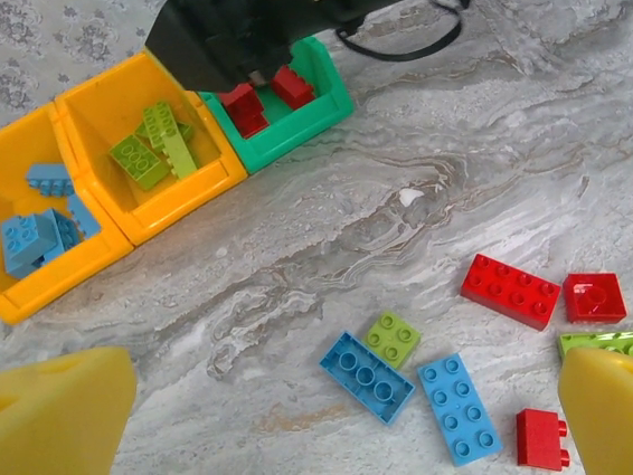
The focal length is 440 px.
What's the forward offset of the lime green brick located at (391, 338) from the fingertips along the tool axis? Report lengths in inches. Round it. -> 7
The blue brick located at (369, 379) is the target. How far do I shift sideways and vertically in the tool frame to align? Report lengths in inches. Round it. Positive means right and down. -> [+1, +7]
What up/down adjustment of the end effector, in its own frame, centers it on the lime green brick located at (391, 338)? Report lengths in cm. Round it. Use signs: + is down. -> +15
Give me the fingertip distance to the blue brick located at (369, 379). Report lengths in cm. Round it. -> 23
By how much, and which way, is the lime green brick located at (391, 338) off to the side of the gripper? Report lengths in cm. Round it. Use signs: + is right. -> +4
